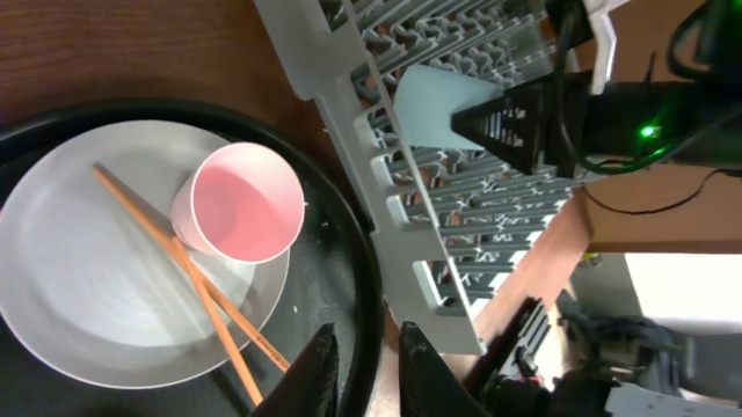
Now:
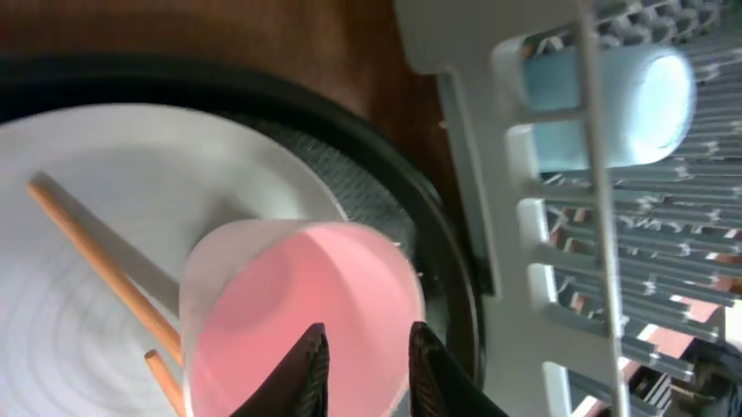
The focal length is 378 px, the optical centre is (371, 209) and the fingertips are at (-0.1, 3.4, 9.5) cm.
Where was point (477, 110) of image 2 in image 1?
[336, 114]
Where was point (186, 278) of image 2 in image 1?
[173, 216]
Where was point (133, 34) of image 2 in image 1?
[135, 89]
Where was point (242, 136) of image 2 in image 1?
[195, 133]
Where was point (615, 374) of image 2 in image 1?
[443, 251]
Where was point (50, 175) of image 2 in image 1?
[102, 163]
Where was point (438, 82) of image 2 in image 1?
[317, 105]
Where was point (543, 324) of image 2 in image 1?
[404, 237]
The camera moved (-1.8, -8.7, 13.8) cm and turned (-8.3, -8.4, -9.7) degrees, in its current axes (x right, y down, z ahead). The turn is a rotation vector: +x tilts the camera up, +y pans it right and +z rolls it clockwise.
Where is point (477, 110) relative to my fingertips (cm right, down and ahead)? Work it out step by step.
In image 1: (336, 114)
Lens distortion: small
Corrected for the turn = (336, 114) rotated by (8.3, 8.4, 9.7) degrees = (413, 53)
Shift in x = 413 - 477 = -64 px
Pixels from centre = 413 - 371 = 42 px
Depth = (focal length × move right - pixels from centre × move ahead) / shift = (378 × (-1.8) - 42 × 13.8) / (-64) = (-680.4 - 579.6) / (-64) = -1260 / (-64) = 19.7 cm
Right of the camera = (x - centre x) × depth / focal length = (477 - 371) × 19.7 / 378 = 5.5 cm
Down from the camera = (y - centre y) × depth / focal length = (110 - 209) × 19.7 / 378 = -5.2 cm
Offset = (right, down, depth) - fingertips = (5.5, -5.2, 19.7) - (-0.1, 3.4, 9.5) = (5.6, -8.6, 10.2) cm
Would closing now pinch that exact spot? no
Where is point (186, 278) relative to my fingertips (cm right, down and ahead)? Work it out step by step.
In image 1: (173, 216)
Lens distortion: small
Corrected for the turn = (173, 216) rotated by (8.3, 8.4, 9.7) degrees = (243, 135)
Shift in y = 135 - 278 = -143 px
Pixels from centre = 135 - 209 = -74 px
Depth = (focal length × move down - pixels from centre × move ahead) / shift = (378 × (-8.7) - (-74) × 13.8) / (-143) = (-3288.6 - (-1021.2)) / (-143) = -2267.4 / (-143) = 15.9 cm
Right of the camera ≈ -7.9 cm
Down from the camera ≈ 3.0 cm
Offset = (right, down, depth) - fingertips = (-7.9, 3.0, 15.9) - (-0.1, 3.4, 9.5) = (-7.8, -0.4, 6.4) cm
Would closing now pinch that exact spot? no
